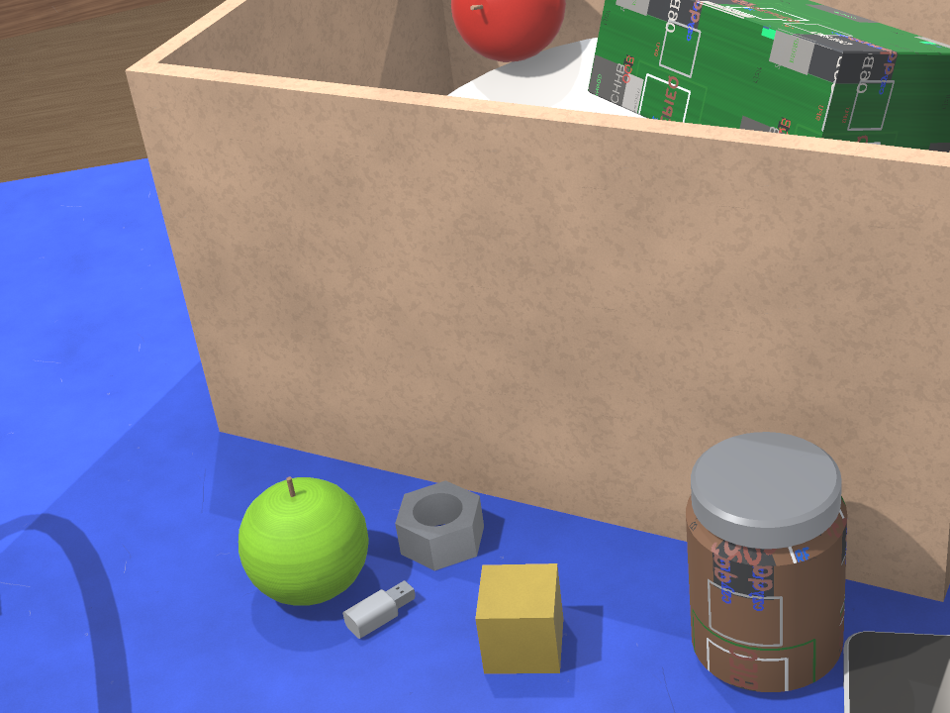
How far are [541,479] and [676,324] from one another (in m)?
0.132

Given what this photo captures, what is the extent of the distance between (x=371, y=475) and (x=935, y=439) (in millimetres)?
303

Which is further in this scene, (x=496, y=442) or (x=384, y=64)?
(x=384, y=64)

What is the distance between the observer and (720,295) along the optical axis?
0.657 meters

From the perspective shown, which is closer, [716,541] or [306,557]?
[716,541]

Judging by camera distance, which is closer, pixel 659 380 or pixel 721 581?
pixel 721 581

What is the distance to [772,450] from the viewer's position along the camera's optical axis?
643mm

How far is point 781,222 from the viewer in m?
0.623

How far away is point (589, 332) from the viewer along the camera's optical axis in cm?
70.2

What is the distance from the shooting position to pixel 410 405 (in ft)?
2.569

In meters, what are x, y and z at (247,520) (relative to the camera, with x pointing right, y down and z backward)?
(-0.107, 0.077, -0.723)

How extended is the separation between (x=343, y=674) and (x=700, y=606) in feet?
0.547

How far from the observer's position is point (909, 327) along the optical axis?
0.623 m

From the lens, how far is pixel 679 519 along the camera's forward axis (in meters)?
0.742

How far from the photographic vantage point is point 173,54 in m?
0.756

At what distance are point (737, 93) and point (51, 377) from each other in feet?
1.509

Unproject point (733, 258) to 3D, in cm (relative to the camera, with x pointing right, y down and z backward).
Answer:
(10.8, -4.1, -64.3)
